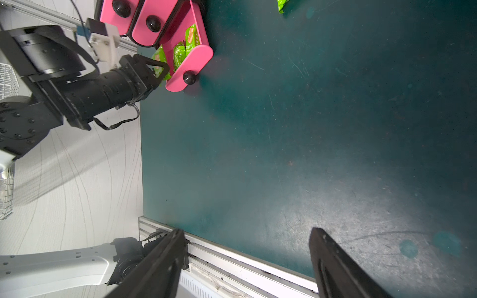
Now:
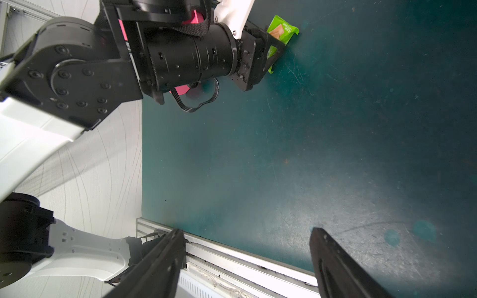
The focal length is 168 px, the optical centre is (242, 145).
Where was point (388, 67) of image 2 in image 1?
[406, 59]
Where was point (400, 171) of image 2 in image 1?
[419, 177]
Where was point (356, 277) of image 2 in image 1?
on the gripper
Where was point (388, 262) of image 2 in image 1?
[403, 275]
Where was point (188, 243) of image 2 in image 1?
[189, 243]
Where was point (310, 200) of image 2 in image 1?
[317, 205]
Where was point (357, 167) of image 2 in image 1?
[370, 171]
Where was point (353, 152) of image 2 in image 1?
[365, 154]
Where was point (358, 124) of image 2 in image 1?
[370, 124]
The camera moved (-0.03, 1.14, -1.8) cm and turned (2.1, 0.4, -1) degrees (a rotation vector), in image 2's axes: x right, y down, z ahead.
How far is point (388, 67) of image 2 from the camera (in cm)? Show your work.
Match in image 1: (406, 59)
Lens distortion: small, but non-square pixels can throw off triangulation
Estimated depth ≈ 19.3 cm
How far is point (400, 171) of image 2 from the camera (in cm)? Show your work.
Match in image 1: (419, 177)
Lens distortion: small
Without the rotation = (419, 177) rotated by (-2.1, -0.4, 1) degrees = (417, 186)
Disparity in x = 417 - 400 = 17 px
Pixels from centre = 417 - 242 = 175 px
Depth = (focal length · move right - pixels from centre · move ahead) / disparity = (168 · (-0.03) - 175 · (-1.8)) / 17 = (-5.04 - (-315)) / 17 = 309.96 / 17 = 18.2 cm
